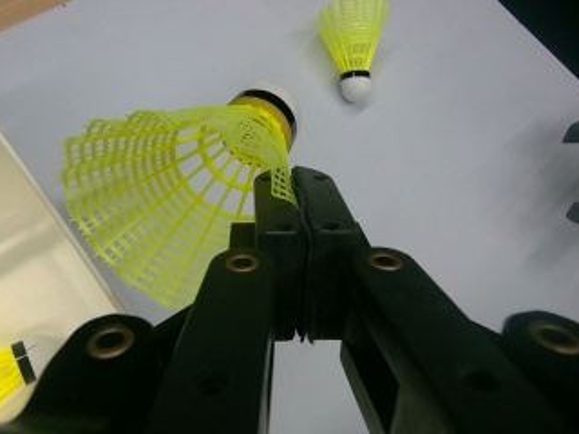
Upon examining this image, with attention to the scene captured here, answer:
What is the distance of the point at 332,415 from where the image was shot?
286mm

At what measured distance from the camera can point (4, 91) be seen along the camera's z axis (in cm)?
28.7

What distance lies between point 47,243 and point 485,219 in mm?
365

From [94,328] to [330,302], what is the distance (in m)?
0.048

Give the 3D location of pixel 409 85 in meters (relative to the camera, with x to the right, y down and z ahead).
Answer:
(0.117, -0.129, 0.393)

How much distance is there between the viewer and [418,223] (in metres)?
0.351

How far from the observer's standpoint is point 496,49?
439 mm

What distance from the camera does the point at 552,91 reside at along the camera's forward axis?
0.441 metres

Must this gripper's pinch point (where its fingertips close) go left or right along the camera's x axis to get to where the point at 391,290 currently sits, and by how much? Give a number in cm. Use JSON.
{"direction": "right", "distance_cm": 2.1}

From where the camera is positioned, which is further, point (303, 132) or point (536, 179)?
point (536, 179)

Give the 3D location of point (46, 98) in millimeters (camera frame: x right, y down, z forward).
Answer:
(-191, -93, 294)

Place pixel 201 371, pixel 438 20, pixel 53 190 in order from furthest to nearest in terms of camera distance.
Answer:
pixel 438 20 > pixel 53 190 > pixel 201 371

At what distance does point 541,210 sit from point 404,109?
16.3 centimetres

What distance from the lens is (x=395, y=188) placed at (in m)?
0.355

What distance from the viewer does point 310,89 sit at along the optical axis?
36.2 cm

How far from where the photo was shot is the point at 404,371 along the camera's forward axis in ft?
0.196

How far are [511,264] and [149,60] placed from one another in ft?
1.198

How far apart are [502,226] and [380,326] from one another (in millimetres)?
354

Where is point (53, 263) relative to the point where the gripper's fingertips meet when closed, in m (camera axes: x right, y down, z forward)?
(-0.162, 0.037, 0.154)

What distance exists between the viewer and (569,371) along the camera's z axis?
0.058 meters

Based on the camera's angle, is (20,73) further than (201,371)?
Yes

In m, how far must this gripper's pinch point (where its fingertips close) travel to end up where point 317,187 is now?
0.012

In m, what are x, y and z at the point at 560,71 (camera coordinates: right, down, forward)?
(0.298, -0.161, 0.453)

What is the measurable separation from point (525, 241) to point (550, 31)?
264 millimetres

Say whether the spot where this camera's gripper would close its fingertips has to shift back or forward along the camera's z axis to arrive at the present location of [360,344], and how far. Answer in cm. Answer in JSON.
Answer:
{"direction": "back", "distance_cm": 2.8}

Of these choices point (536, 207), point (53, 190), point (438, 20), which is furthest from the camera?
point (438, 20)

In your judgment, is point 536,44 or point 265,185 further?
point 536,44
